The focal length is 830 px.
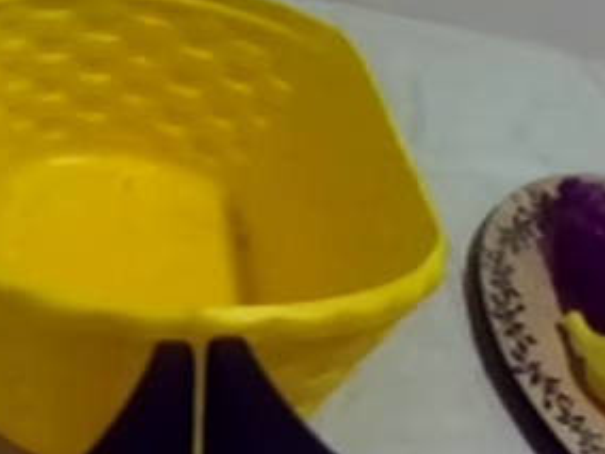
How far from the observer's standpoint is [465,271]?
1.555ft

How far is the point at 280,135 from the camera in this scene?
435mm

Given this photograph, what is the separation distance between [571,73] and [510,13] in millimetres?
81

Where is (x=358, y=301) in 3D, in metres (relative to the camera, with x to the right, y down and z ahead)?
(0.018, 0.023, 0.256)

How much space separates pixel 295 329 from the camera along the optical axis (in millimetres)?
245

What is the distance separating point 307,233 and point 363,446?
105 millimetres

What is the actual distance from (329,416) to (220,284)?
0.292 feet

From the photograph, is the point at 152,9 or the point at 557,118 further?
the point at 557,118

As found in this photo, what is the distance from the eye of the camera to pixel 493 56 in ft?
2.357

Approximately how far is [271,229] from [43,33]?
15.4 centimetres

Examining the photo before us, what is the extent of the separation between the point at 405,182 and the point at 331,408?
11.3 centimetres

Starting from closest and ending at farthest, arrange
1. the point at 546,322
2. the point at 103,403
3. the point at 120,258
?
the point at 103,403 < the point at 120,258 < the point at 546,322

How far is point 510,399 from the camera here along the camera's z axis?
403 mm

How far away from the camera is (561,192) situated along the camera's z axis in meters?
0.516

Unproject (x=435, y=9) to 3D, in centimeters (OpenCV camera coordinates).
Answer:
(12.5, -19.6, 73.0)

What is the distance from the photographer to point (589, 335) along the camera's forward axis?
0.425 meters

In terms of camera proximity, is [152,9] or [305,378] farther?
[152,9]

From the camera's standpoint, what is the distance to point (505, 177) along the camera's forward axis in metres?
0.568

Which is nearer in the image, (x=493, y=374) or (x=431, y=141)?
(x=493, y=374)

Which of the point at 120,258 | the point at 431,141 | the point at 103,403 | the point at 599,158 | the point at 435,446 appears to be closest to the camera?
the point at 103,403

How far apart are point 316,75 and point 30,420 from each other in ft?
0.753

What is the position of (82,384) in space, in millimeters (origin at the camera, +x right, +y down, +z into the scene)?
(-68, 50, 249)

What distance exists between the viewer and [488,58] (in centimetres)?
71.5
